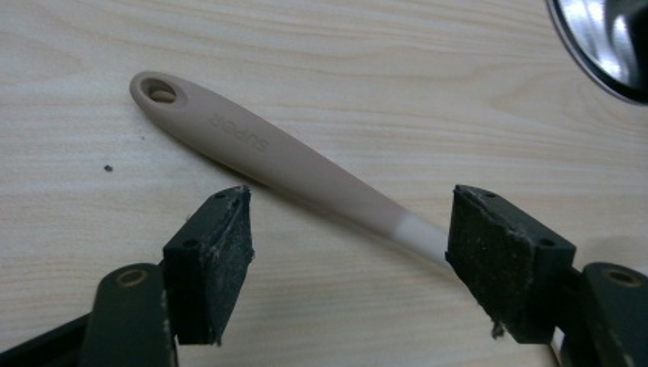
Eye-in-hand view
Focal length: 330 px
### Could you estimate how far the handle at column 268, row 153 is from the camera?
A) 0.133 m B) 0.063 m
A

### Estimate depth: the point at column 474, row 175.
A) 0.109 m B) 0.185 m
B

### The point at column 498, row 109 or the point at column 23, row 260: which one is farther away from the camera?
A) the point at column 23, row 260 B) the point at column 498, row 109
B

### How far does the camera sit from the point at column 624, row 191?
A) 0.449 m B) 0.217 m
B

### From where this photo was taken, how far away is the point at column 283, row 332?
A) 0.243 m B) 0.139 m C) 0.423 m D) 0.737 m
B

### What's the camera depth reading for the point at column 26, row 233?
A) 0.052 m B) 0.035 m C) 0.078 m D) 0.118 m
D

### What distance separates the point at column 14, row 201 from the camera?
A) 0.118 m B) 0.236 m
A

